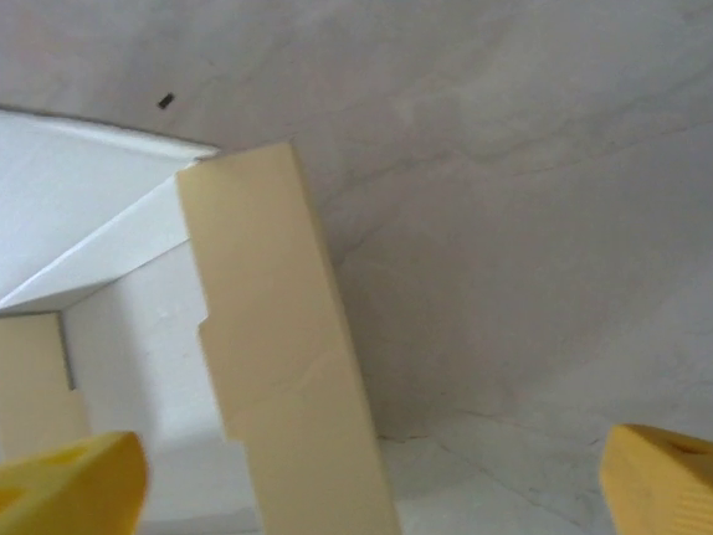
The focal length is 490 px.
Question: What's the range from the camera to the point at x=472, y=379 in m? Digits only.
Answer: 0.191

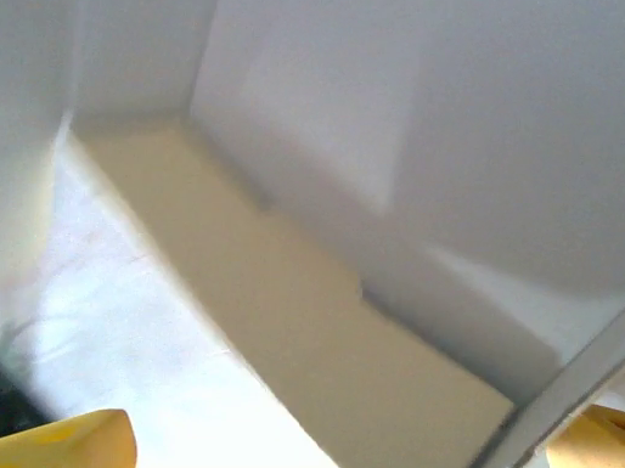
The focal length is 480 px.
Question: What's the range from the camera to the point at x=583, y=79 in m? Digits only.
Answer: 0.089

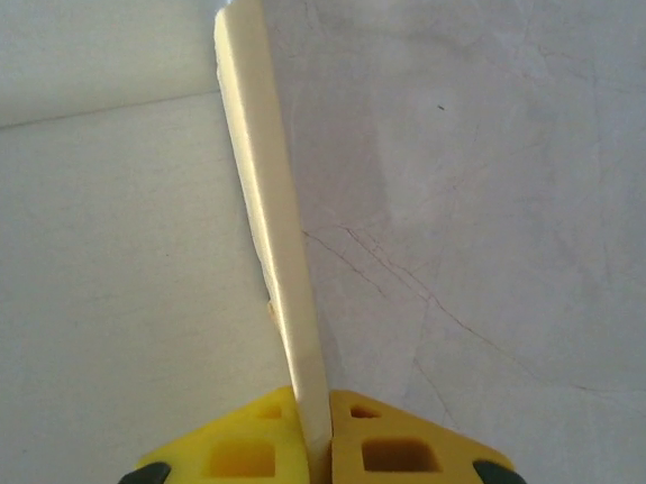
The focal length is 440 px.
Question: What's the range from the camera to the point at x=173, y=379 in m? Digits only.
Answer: 0.104

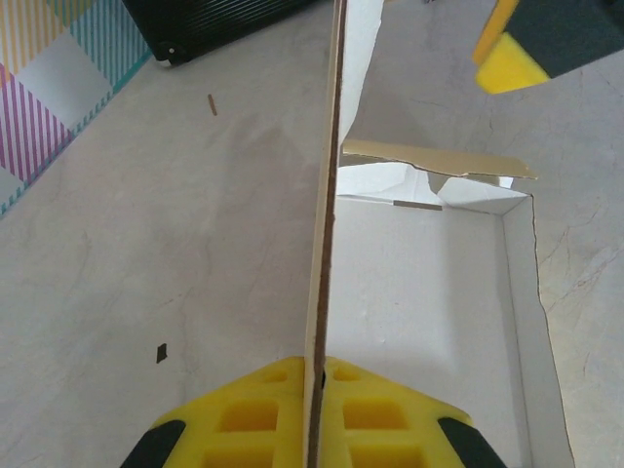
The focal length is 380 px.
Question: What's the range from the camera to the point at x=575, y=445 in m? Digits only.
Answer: 0.238

